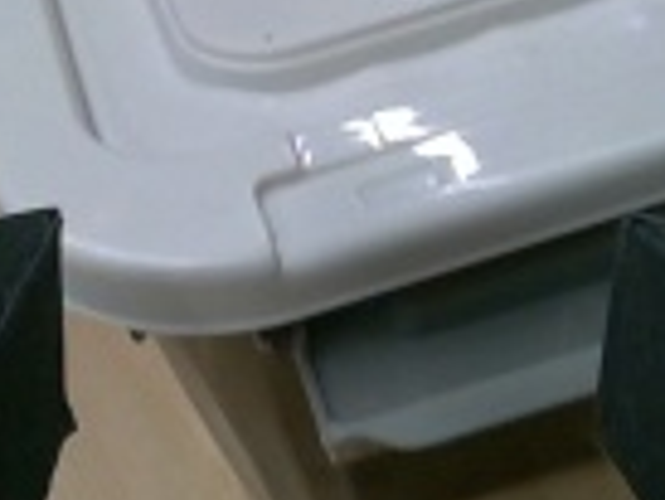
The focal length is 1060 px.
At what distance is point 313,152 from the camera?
0.158 metres

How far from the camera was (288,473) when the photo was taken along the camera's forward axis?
0.224 m

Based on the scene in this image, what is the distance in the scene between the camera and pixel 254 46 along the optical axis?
0.179 m

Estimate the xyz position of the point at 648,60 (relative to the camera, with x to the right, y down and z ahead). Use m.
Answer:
(0.048, -0.029, 0.167)

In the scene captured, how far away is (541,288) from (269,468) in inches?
3.32

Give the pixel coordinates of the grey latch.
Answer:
(584, 332)

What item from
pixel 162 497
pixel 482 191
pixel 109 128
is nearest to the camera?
pixel 482 191

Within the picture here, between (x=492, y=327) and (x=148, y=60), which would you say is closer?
(x=492, y=327)

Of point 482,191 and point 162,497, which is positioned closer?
point 482,191

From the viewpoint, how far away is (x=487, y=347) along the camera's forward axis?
16.0cm

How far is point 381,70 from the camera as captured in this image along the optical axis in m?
0.179

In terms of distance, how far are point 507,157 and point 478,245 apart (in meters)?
0.013

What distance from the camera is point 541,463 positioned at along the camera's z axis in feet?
0.860

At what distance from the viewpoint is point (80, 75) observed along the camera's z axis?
0.183 metres

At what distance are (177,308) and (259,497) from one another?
4.36 inches

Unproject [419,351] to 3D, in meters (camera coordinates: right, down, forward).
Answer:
(0.013, 0.015, 0.161)

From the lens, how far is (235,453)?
228 mm

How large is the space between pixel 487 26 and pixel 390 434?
0.075 meters
